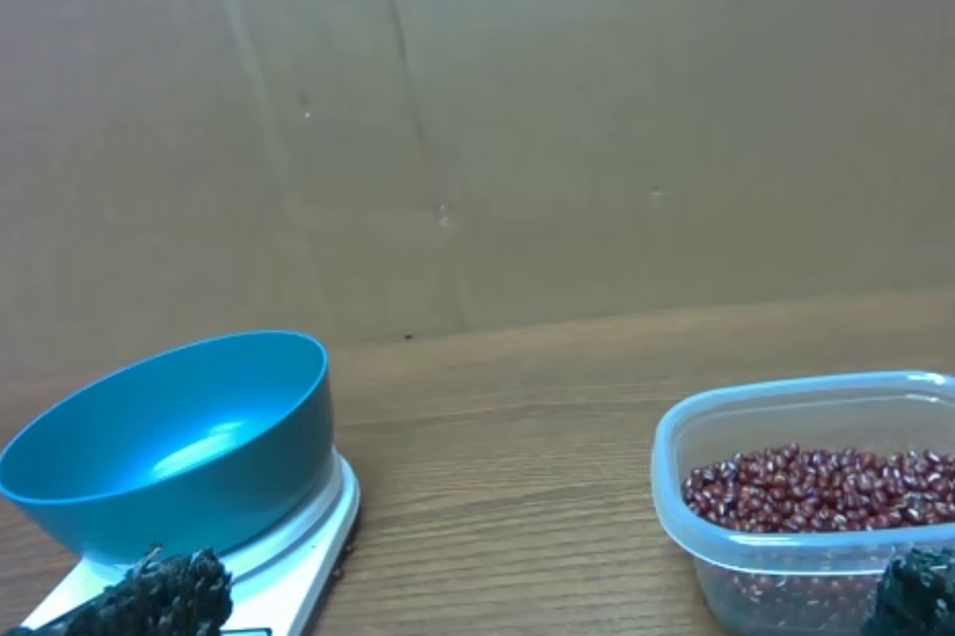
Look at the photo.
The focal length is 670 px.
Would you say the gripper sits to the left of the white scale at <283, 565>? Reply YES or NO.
NO

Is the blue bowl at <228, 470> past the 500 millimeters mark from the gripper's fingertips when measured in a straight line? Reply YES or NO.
NO

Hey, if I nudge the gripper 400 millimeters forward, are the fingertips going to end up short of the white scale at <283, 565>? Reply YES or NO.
NO

